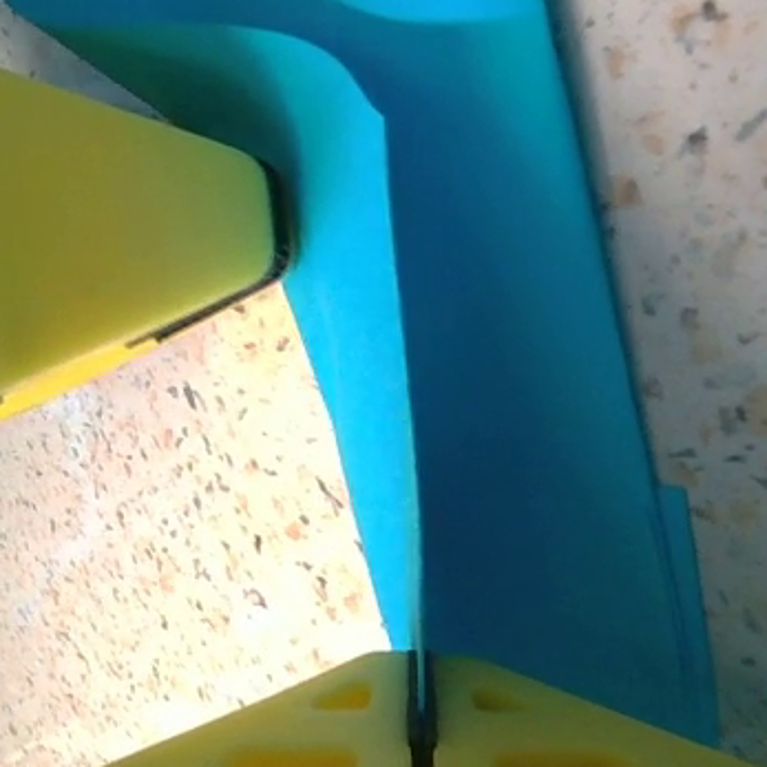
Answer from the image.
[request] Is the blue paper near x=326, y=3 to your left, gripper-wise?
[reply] yes
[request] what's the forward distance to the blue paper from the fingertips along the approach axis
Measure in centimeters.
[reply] 4 cm
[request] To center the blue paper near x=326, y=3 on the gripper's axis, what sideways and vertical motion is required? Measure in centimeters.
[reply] left by 1 cm / up by 7 cm
